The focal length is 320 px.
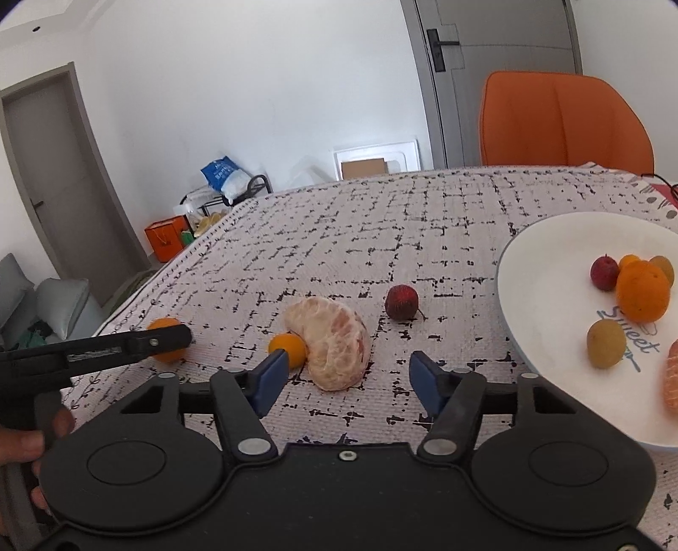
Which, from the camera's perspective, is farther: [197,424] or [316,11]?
[316,11]

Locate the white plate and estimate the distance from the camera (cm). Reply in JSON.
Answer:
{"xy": [547, 263], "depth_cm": 19.2}

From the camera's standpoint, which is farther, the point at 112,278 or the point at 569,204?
the point at 112,278

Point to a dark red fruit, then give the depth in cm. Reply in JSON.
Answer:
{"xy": [401, 302], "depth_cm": 20.4}

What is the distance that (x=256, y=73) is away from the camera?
1469 millimetres

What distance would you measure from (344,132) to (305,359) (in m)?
1.63

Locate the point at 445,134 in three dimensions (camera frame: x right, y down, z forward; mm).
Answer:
(501, -744, 1446)

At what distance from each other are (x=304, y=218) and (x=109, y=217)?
8.326 feet

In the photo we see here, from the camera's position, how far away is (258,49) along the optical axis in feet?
4.51

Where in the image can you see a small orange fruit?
[288, 349]

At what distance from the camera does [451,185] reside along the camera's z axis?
0.38 metres

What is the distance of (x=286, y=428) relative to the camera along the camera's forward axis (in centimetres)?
16.4

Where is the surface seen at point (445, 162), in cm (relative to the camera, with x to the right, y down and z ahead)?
(51.3, -61.6, 153.3)

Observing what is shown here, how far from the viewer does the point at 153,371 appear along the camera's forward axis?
22.4 cm

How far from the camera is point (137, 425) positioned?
0.05 m

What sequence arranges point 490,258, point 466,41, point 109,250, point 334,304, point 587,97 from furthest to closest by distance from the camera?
point 109,250, point 466,41, point 587,97, point 490,258, point 334,304

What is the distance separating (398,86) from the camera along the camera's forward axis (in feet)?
4.49

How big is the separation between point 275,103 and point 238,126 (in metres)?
0.29

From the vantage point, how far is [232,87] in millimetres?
1539

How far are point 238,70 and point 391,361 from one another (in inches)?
75.59
